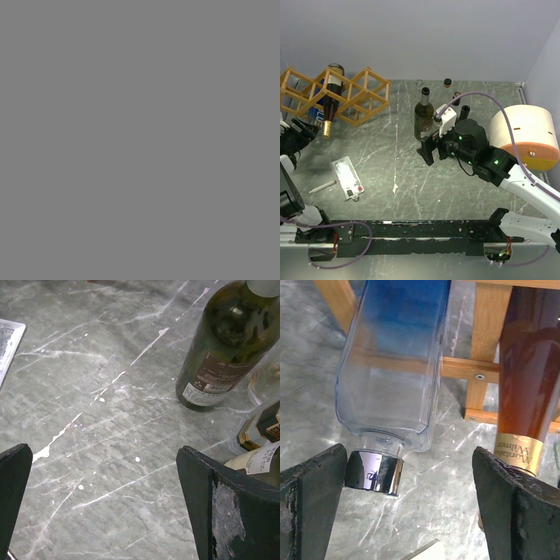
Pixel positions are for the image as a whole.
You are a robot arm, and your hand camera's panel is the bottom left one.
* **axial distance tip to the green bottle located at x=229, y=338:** 12cm
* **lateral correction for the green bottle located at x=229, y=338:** right 11cm
